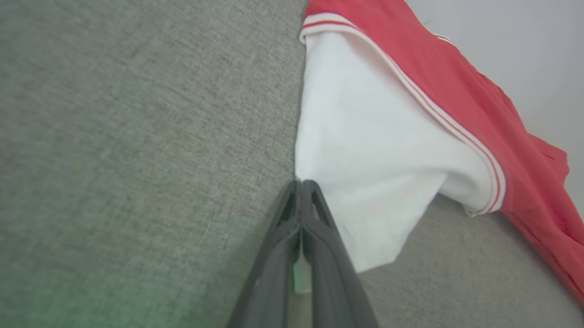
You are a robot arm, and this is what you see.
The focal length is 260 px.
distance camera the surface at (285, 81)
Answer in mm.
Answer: 118 millimeters
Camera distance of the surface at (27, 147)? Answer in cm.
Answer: 6.4 centimeters
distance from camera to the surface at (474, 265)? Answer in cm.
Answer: 14.6 centimeters
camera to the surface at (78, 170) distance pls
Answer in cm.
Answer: 6.8 centimeters
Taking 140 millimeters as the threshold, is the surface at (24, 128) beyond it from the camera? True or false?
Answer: False
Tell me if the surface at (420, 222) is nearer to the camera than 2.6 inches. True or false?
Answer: False
